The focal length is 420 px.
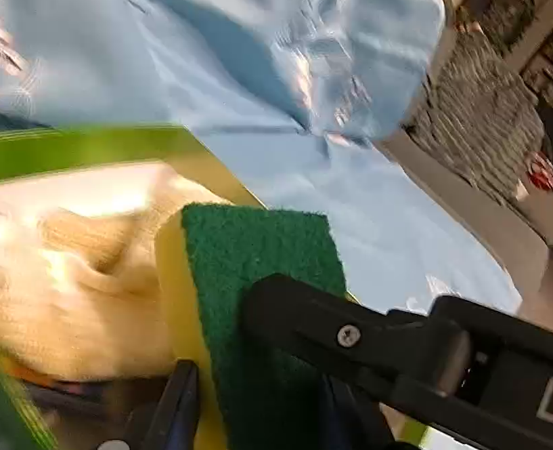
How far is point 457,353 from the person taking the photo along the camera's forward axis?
0.07 m

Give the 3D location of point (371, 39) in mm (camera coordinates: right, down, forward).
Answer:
(139, -274, 556)

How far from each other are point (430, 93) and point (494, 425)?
116.3 cm

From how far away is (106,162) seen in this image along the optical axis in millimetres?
270

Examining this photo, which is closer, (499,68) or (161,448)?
(161,448)

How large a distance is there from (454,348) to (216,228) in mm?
76

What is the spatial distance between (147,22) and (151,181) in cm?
19.5

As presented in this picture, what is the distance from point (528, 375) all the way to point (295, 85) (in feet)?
1.71

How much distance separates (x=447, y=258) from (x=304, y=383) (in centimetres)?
46.1

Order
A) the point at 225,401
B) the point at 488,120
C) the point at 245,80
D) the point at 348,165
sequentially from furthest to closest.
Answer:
the point at 488,120 → the point at 348,165 → the point at 245,80 → the point at 225,401

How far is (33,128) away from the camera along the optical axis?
301mm

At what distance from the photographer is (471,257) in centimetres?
57.3

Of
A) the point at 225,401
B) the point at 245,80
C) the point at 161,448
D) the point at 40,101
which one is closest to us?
the point at 161,448

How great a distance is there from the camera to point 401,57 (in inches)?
22.44

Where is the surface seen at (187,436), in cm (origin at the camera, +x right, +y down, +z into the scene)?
(-2.2, 5.1, 9.0)

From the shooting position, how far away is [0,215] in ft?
0.68

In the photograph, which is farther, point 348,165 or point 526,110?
point 526,110

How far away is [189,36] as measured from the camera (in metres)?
0.41

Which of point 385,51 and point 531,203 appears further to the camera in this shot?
point 531,203

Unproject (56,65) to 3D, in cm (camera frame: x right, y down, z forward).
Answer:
(-17.3, -13.2, 28.1)

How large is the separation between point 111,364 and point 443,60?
3.956 ft

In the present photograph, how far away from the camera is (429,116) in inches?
42.09

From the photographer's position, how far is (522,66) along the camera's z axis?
3291mm
